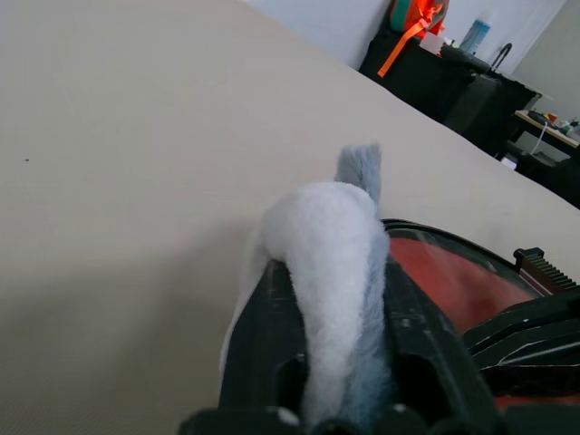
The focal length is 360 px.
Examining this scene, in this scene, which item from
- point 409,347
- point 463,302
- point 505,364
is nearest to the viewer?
point 409,347

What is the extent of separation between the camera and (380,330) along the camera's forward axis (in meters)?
0.061

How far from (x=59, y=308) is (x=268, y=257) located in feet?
0.239

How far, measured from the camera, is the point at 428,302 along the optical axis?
6.7 centimetres

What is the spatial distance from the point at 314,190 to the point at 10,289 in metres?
0.099

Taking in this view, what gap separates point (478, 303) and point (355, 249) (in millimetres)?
148

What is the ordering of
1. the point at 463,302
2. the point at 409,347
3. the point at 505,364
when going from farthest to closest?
1. the point at 463,302
2. the point at 505,364
3. the point at 409,347

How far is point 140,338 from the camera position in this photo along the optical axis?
4.36 inches

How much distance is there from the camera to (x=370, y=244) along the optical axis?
70 millimetres

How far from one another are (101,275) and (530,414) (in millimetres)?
124

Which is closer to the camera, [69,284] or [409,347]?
[409,347]

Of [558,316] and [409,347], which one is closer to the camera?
[409,347]

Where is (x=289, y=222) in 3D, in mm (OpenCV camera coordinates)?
(0, 0, 76)

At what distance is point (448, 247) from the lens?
20.8 cm

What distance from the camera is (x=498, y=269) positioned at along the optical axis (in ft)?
0.658

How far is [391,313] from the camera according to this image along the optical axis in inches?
2.48

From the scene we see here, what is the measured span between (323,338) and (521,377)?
0.090 metres

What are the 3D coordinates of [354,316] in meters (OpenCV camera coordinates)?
(0.011, 0.017, 0.061)

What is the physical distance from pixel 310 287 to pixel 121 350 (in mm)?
73

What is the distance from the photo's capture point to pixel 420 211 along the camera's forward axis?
0.281 metres

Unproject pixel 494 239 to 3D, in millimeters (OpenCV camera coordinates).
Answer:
(176, 16, 302)

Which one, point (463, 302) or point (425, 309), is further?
point (463, 302)

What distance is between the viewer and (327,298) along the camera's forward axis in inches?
2.48
